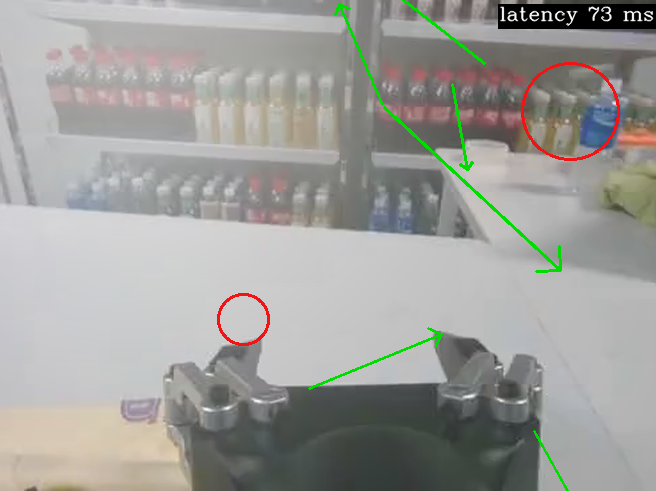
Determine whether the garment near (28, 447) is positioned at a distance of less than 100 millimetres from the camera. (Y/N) N
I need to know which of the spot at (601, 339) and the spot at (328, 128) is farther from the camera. the spot at (328, 128)
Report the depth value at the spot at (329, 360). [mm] 363 millimetres
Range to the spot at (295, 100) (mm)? 1293 millimetres
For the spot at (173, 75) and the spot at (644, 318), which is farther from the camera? the spot at (173, 75)
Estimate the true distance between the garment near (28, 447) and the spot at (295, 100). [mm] 1159 millimetres
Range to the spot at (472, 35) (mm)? 1178 millimetres
